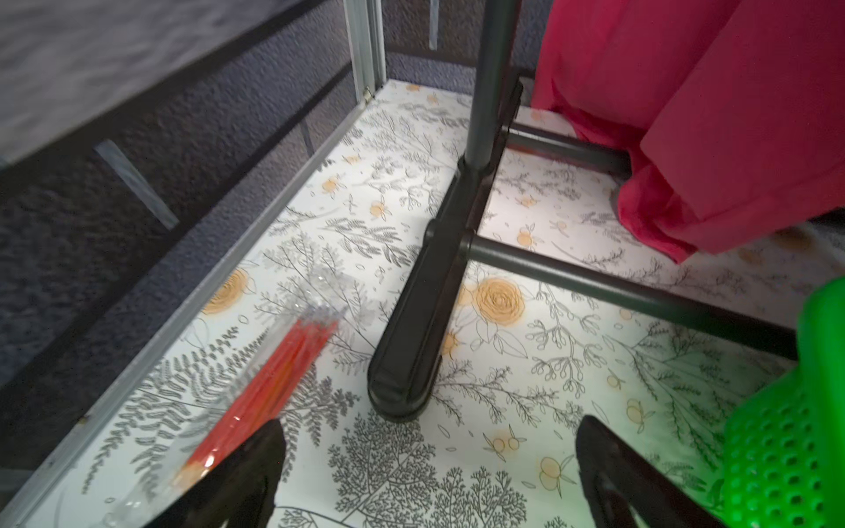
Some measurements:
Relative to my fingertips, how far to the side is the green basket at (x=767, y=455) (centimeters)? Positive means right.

+16.3

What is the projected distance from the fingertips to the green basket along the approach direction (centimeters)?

2.5

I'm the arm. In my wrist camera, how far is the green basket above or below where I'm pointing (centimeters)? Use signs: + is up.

-5.4

